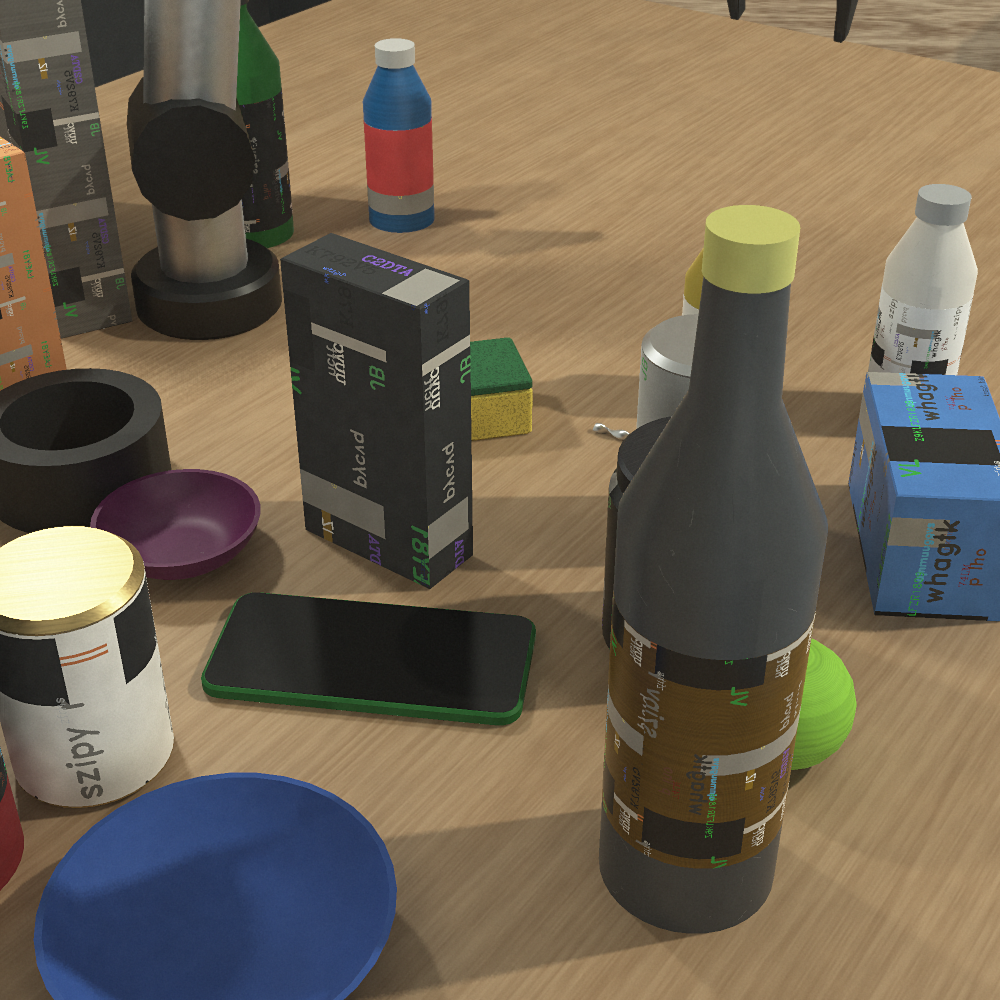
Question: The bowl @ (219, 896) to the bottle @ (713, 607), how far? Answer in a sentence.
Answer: From the bowl @ (219, 896) to the bottle @ (713, 607) it is 10.1 in.

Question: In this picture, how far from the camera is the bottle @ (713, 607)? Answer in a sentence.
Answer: From where the picture was taken, the bottle @ (713, 607) is about 20.4 in away.

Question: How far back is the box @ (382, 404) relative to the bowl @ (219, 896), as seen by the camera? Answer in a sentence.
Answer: The additional distance from the camera to the box @ (382, 404), beyond the bowl @ (219, 896), is 5.0 in.

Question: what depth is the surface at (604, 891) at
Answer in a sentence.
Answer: The camera sees the surface at (604, 891) at a depth of 25.0 in.

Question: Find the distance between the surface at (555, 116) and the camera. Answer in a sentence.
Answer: The surface at (555, 116) lies at roughly 54.4 in from the camera.

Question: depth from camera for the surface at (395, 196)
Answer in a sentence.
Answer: Along the camera's viewing axis, the surface at (395, 196) is 45.6 in out.

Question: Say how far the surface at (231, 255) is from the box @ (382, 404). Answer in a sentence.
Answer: Between the surface at (231, 255) and the box @ (382, 404), the distance is 12.7 in.

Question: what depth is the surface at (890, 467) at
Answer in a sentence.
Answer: By my estimate, the surface at (890, 467) is 30.0 in from the camera.

